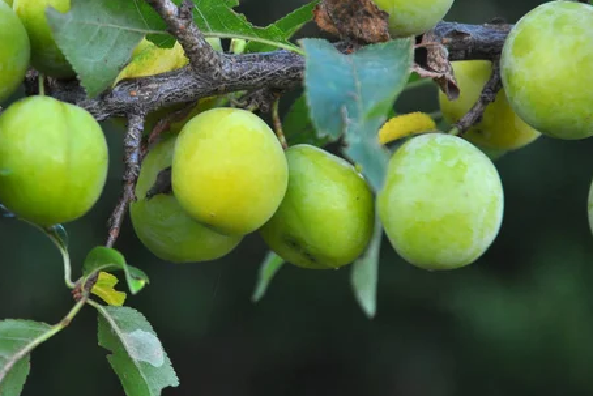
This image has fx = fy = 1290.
From the image, the width of the blue-green leaf near (355, 96) is estimated at 2.1 cm.
The thin twig near (481, 102) is approximately 0.3 cm in width.
The distance from the camera to the small branch near (161, 7) is 30.9 cm.
For the blue-green leaf near (355, 96) versus the thin twig near (481, 102), the deeper object is the thin twig.
The blue-green leaf near (355, 96) lies at a distance from the small branch near (161, 7) of about 5.5 cm.
